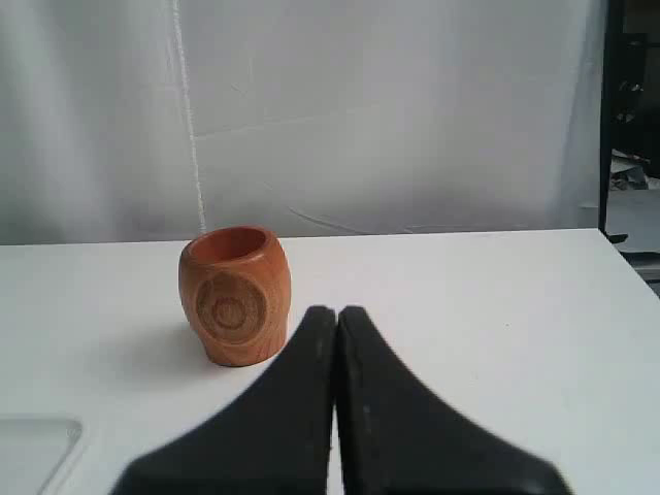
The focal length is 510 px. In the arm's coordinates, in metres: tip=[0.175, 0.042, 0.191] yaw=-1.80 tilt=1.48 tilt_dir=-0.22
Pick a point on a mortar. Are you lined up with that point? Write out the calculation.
Mortar: pixel (234, 295)
Spot straight below the gripper: below the picture
Error right in the picture ~ -0.099 m
Error up in the picture ~ 0.287 m
Picture right, in the arm's axes = (cos(yaw), sin(yaw)) = (cos(-1.80), sin(-1.80)) = (-0.227, -0.974)
Picture up, in the arm's axes = (-sin(yaw), cos(yaw)) = (0.974, -0.227)
Move = error right * picture right + error up * picture up = -0.099 * (-0.227, -0.974) + 0.287 * (0.974, -0.227) = (0.302, 0.031) m
Target = tip + move = (0.175, 0.042) + (0.302, 0.031) = (0.477, 0.073) m
Distance to move = sqrt(0.302**2 + 0.031**2) = 0.304 m
Lined up (within 0.02 m)? 0.304 >= 0.02, so no
